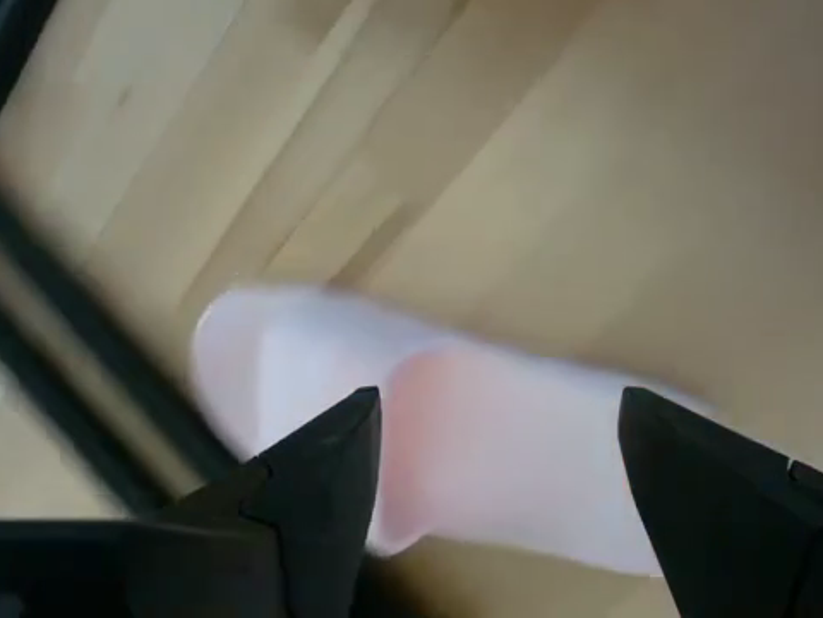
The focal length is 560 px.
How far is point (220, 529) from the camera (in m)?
0.055
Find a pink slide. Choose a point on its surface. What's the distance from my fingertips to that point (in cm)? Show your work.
Where the fingertips would meet: pixel (487, 412), depth: about 11.0 cm
Pink slide: pixel (501, 452), depth: about 25.4 cm
Ahead = object depth - fingertip depth = 25.4 - 11.0 = 14.4 cm
Right of the fingertips: about 2.0 cm
Down from the fingertips: about 4.4 cm
Distance = sqrt(ahead^2 + right^2 + down^2) = sqrt(14.4^2 + 2.0^2 + 4.4^2) = 15.2 cm
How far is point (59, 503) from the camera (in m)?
0.343
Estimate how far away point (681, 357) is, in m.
0.235
